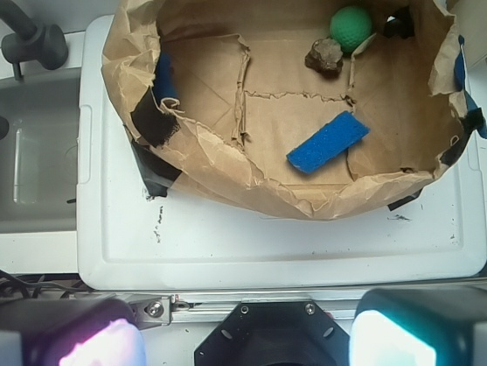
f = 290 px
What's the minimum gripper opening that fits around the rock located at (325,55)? ~3.2 centimetres
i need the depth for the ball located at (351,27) ~26.3 centimetres
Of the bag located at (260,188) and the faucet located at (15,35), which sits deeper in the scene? the faucet
